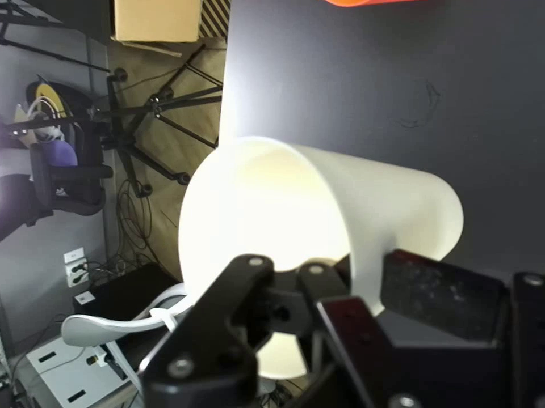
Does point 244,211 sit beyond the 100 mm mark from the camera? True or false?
True.

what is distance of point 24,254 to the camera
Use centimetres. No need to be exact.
Looks like 246 cm.

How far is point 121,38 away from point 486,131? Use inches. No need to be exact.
Around 48 in, point to point.

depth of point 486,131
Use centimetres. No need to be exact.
It's about 41 cm away.

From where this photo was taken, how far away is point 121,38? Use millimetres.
It's about 1313 mm away.

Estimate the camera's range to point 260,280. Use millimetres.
121 mm from the camera.

